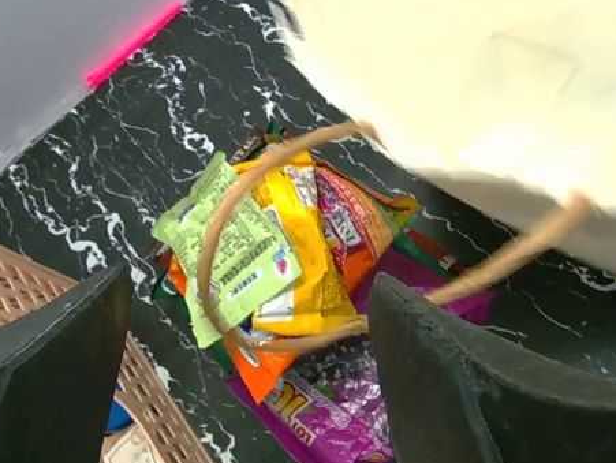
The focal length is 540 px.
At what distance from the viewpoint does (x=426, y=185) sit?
0.504m

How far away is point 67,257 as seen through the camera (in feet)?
1.862

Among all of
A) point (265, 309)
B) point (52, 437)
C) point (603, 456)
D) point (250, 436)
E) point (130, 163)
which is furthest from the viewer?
point (130, 163)

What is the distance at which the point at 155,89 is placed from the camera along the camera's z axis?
627mm

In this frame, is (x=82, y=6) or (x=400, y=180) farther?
(x=82, y=6)

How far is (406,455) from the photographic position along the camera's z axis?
0.378 ft

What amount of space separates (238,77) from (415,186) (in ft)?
0.798

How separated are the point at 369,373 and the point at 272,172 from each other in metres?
0.157

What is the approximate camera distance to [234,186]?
34.1cm

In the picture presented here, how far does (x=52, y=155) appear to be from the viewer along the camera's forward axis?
627 millimetres

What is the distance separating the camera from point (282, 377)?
39.6 centimetres

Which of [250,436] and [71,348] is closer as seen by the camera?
[71,348]

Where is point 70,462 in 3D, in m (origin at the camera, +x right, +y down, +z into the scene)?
(-0.046, 0.045, 0.101)

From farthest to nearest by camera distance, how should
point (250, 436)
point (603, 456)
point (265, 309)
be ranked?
point (250, 436), point (265, 309), point (603, 456)

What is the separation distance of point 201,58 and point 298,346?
1.374 ft

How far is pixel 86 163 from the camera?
2.000 ft

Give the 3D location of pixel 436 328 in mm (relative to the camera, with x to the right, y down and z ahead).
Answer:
(23, 18, 101)

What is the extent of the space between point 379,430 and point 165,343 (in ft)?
0.756

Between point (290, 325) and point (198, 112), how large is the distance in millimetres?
349

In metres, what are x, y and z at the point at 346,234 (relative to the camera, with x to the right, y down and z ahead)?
(0.024, 0.002, 0.357)

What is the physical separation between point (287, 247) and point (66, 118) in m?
0.455

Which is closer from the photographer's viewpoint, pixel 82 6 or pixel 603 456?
pixel 603 456

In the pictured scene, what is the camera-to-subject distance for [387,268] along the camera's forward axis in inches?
15.75
